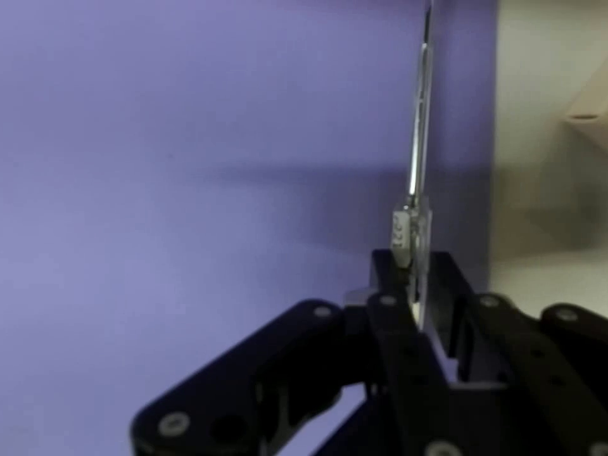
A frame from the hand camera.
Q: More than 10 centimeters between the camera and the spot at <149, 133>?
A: Yes.
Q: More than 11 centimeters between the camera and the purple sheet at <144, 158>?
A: Yes.
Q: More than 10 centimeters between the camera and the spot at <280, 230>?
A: Yes.
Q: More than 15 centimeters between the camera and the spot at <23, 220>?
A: Yes.
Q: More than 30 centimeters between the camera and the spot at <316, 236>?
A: No.
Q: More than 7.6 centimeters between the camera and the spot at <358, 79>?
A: Yes.
